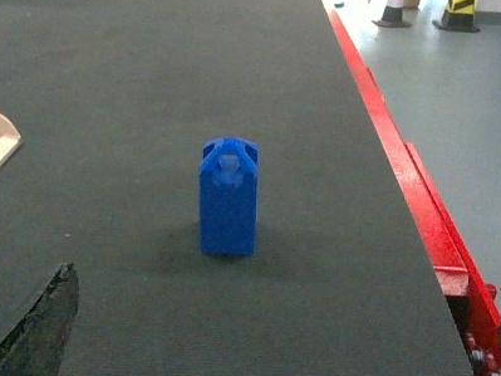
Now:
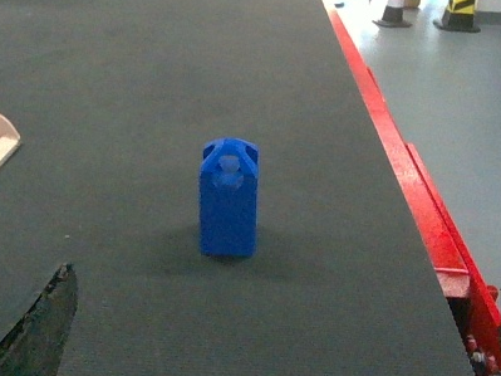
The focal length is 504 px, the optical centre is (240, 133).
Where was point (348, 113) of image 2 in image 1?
[347, 113]
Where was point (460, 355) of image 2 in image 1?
[458, 353]
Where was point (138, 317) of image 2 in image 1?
[139, 315]
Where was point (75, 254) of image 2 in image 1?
[76, 253]
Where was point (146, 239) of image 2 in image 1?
[146, 238]
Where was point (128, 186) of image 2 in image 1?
[128, 186]
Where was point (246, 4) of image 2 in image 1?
[246, 4]
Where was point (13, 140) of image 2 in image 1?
[13, 139]
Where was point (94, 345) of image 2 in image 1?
[95, 343]
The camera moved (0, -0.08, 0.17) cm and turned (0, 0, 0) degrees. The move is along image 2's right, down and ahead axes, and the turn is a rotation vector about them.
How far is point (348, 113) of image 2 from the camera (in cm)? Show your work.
In image 1: (347, 113)
Lens distortion: small
With the camera's turn undone = (347, 113) rotated by (0, 0, 0) degrees = (347, 113)
Shift in x = 347 - 348 = -1 px, too small to triangulate
Estimated depth ~ 69.1 cm
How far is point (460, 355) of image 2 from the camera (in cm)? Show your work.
In image 1: (458, 353)
Lens distortion: small
With the camera's turn undone = (458, 353) rotated by (0, 0, 0) degrees = (458, 353)
Shift in x = 458 - 460 = -2 px, too small to triangulate
Estimated depth ~ 34.0 cm
